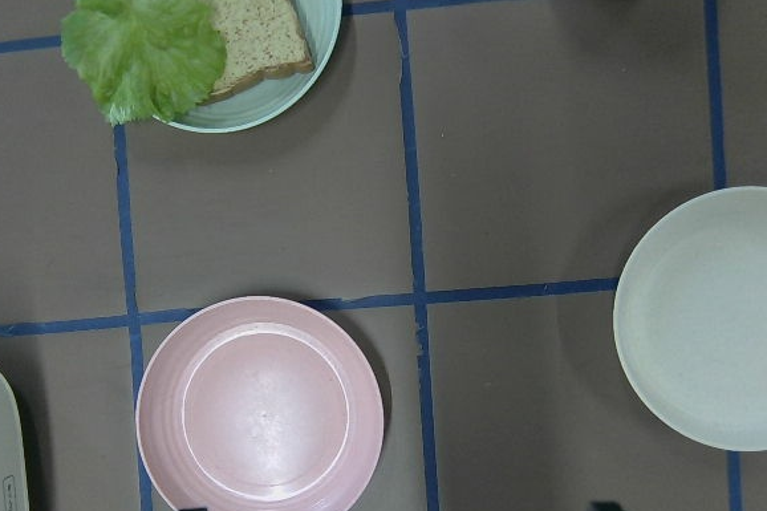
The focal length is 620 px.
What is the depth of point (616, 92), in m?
0.50
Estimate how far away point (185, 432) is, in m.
0.52
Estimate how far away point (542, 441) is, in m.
0.50
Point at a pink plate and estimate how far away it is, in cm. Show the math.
Position in the image: (260, 420)
Endpoints: (156, 352), (364, 488)
Apparent span = sqrt((364 - 156)^2 + (488 - 352)^2) = 249 px
Actual span ≈ 20.1 cm
Depth = focal length * actual span / apparent span = 620 * 20.1 / 249 = 50.0 cm
